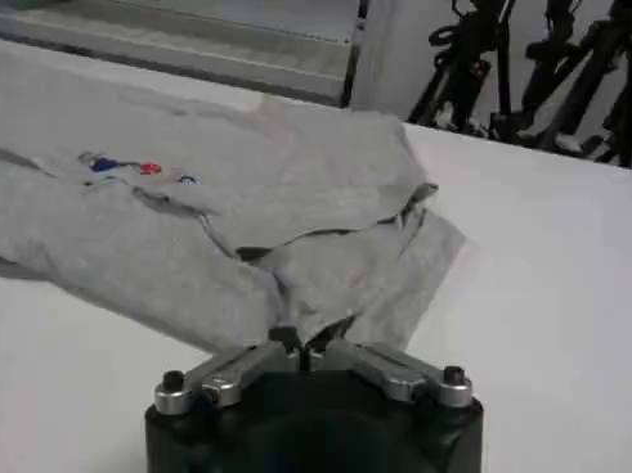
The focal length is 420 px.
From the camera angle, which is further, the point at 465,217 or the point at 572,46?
the point at 572,46

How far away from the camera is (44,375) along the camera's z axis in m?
0.182

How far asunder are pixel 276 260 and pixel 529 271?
194mm

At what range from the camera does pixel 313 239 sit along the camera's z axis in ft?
0.981

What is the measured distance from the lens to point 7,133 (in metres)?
0.357

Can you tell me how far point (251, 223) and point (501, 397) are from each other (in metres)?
0.187

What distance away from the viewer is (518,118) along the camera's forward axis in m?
1.007

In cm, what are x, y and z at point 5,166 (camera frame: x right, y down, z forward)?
(-24.5, -5.5, 31.3)

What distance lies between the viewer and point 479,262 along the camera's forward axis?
32.4 cm

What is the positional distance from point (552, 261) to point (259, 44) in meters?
0.976

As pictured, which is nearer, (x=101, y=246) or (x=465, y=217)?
(x=101, y=246)

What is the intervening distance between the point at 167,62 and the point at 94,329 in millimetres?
889

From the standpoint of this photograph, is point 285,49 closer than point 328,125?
No

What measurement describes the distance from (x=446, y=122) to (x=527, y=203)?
0.650 metres

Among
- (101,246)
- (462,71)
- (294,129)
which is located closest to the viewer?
(101,246)

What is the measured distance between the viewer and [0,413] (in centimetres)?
16.5

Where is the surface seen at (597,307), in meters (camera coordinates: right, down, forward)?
(0.197, 0.050, 0.305)

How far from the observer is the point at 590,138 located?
3.602 feet

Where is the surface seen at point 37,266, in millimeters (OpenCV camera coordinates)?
(-163, 18, 235)

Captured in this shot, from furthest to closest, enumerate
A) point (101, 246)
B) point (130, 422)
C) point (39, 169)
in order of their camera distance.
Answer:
point (39, 169)
point (101, 246)
point (130, 422)

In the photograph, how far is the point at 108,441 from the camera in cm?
16.5

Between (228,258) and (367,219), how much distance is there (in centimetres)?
11.5

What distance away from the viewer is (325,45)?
1185mm
